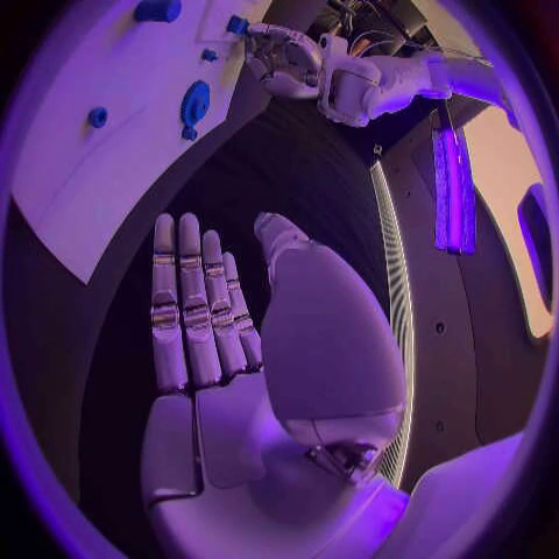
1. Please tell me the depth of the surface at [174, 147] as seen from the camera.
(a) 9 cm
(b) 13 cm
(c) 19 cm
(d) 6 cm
c
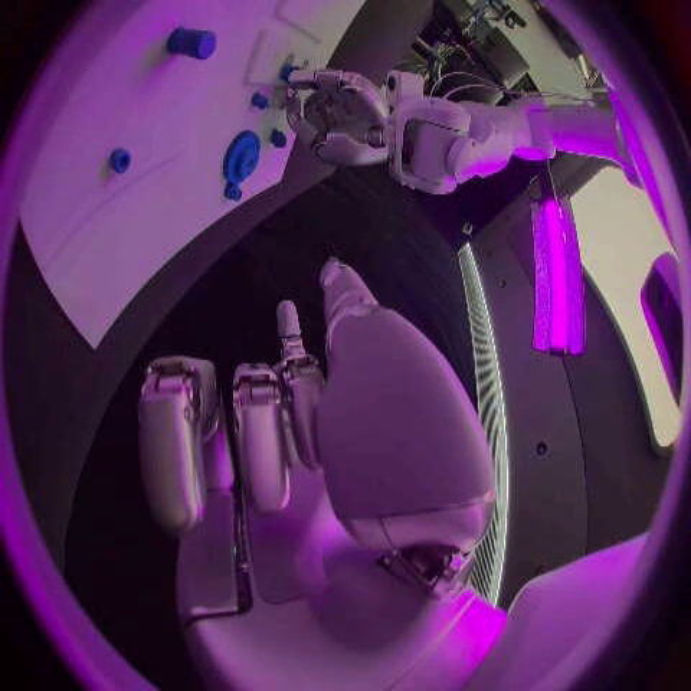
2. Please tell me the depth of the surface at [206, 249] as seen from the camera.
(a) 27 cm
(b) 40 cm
a
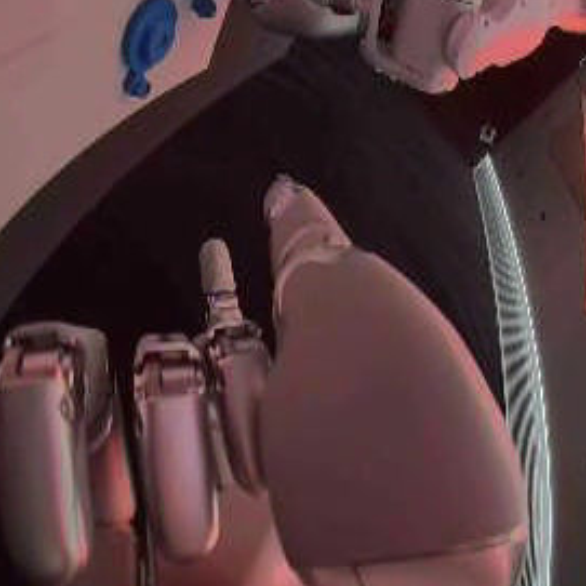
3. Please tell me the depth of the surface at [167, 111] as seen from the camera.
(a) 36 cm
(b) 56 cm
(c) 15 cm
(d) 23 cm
a
